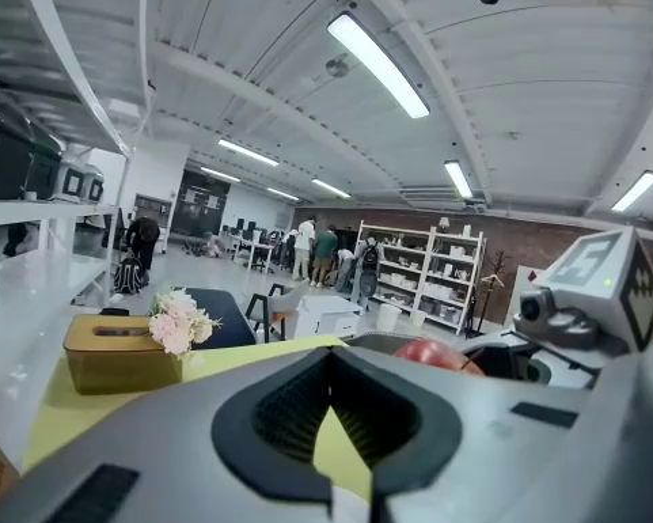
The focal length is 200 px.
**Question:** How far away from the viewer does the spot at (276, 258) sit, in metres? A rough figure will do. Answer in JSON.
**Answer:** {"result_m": 5.10}

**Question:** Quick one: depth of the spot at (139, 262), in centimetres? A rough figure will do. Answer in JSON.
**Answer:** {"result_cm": 206}

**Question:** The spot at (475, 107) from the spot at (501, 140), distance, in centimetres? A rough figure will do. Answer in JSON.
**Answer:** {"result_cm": 70}

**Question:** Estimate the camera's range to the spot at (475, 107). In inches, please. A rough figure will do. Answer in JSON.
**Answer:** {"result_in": 62}

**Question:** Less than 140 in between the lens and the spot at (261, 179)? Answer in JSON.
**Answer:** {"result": false}

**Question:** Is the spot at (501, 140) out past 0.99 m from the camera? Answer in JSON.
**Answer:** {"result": true}

